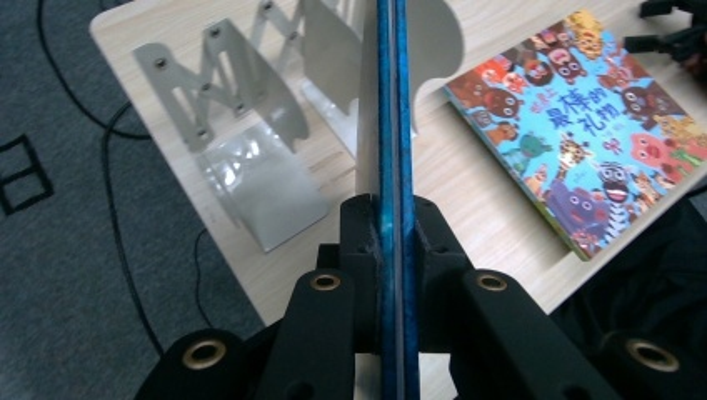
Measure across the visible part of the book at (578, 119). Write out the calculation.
Physical size ≈ 25.5 cm
Edge pixels: (515, 45), (651, 206)
Size in the image = √((651 − 515)² + (206 − 45)²) = 211 px
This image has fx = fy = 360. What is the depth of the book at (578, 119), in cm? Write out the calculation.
Depth = focal length × physical size ÷ size in the image = 360 × 25.5 ÷ 211 = 43.5 cm
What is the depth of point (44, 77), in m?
1.10
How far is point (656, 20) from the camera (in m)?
0.56
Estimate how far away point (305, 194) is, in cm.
41.1
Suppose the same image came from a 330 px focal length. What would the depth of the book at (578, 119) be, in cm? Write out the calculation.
Depth = focal length × physical size ÷ size in the image = 330 × 25.5 ÷ 211 = 39.9 cm
